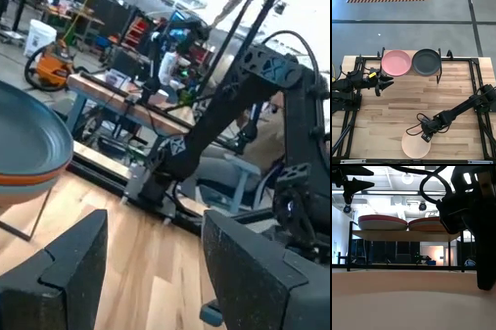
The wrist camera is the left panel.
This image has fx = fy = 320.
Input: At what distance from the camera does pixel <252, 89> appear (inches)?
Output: Looks like 21.5 inches.
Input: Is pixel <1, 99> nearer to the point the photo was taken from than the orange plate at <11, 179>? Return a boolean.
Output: false
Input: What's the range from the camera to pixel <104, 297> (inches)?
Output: 17.5 inches.
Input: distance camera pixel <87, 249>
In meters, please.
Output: Estimated at 0.072 meters.
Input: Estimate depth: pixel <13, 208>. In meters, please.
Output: Roughly 0.507 meters from the viewpoint.
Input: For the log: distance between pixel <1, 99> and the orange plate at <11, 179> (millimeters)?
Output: Roughly 155 millimeters in a straight line.
